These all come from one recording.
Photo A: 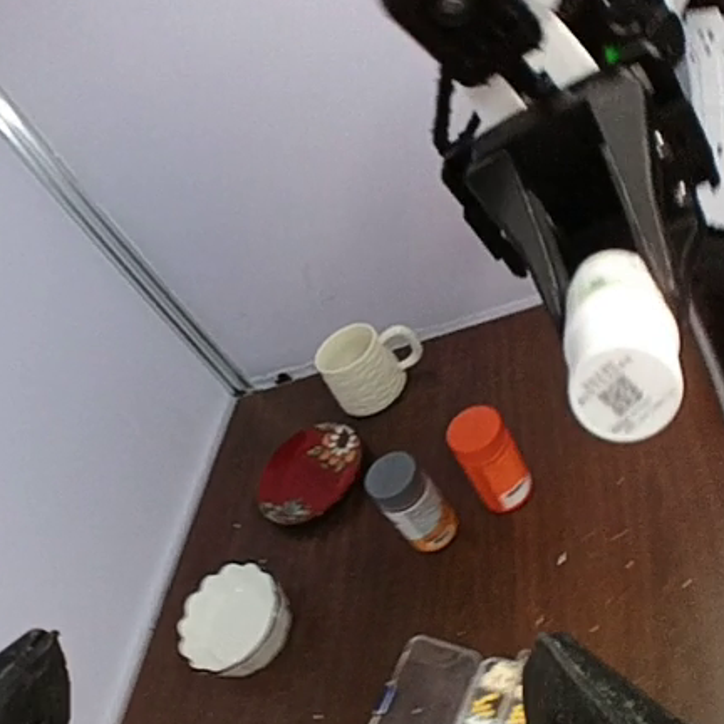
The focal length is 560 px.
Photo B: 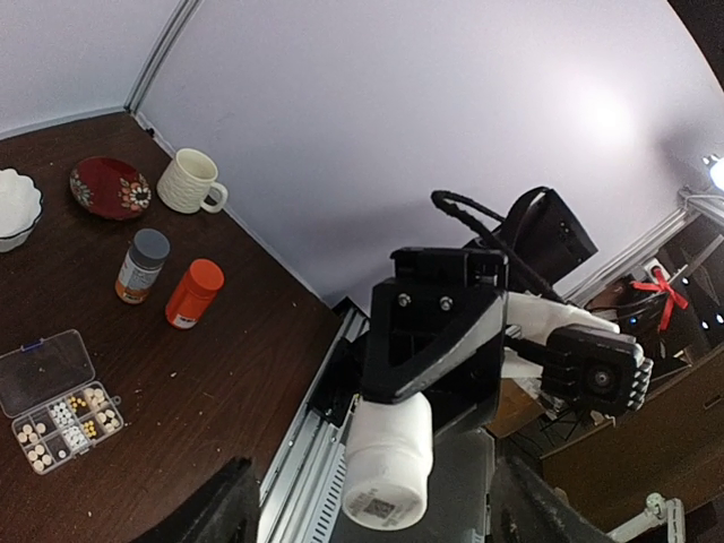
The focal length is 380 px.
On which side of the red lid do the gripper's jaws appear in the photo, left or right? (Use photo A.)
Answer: left
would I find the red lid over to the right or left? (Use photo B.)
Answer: left
